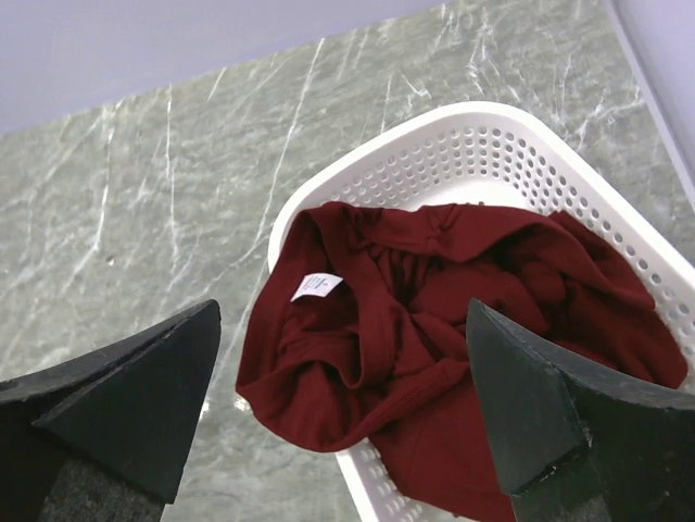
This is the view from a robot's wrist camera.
[request] please estimate depth for the white neck label
I need it in mm.
[reply] 312 mm.
[request] does the tool need to go right to center on the white neck label
Return a boolean.
[reply] False
